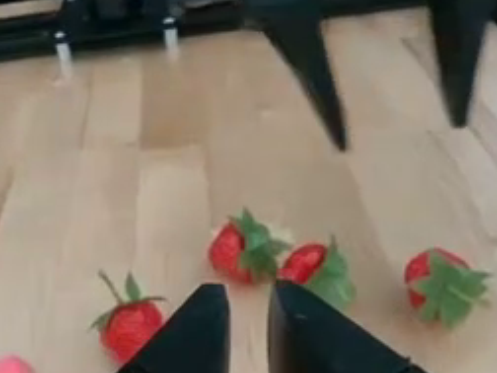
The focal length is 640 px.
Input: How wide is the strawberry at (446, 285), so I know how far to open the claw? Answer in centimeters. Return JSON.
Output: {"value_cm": 3.5}
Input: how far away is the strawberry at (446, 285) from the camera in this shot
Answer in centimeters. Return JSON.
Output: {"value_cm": 30.1}
